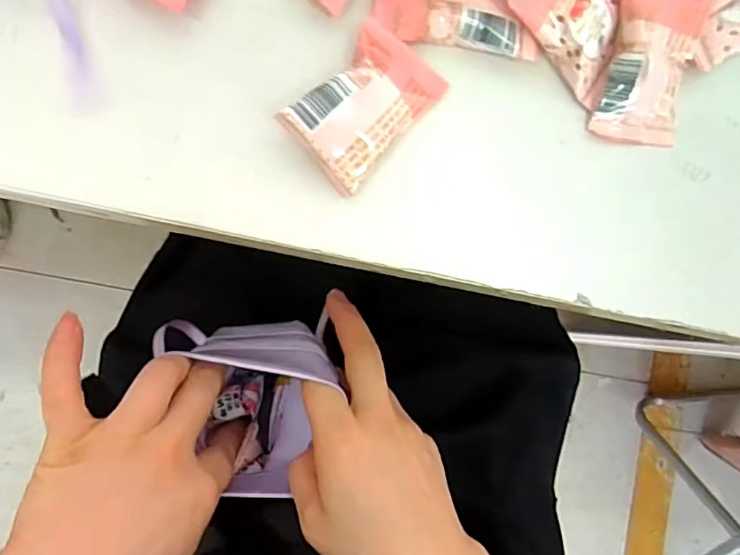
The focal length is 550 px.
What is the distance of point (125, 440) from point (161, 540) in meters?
0.046

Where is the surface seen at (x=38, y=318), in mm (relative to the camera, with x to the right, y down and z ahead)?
(-590, 73, 961)

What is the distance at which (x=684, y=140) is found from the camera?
0.262 m

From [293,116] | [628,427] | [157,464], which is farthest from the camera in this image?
[628,427]

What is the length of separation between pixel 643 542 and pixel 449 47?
1.064 meters

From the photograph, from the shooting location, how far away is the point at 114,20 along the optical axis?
22.2 centimetres

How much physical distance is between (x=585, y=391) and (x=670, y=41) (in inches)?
33.90

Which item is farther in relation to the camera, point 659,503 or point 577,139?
point 659,503

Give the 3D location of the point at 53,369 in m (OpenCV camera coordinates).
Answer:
(-0.137, 0.040, 0.233)

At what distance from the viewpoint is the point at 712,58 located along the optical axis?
25.2 centimetres

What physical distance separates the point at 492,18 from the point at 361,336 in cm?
16.1

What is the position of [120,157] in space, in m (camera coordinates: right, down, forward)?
(-0.099, -0.047, 0.219)

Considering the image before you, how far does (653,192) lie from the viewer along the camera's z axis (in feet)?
0.860

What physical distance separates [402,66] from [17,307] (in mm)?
957

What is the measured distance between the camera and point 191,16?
0.228 meters

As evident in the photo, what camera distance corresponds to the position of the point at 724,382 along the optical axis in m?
1.057

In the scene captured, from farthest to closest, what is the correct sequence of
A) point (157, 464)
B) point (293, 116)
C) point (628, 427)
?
1. point (628, 427)
2. point (157, 464)
3. point (293, 116)

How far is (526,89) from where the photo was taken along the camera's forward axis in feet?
0.820

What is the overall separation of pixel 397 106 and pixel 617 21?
0.103m

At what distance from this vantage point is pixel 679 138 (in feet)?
0.859

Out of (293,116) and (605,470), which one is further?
(605,470)

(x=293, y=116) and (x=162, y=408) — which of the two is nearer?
(x=293, y=116)

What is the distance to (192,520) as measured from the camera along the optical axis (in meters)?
0.241
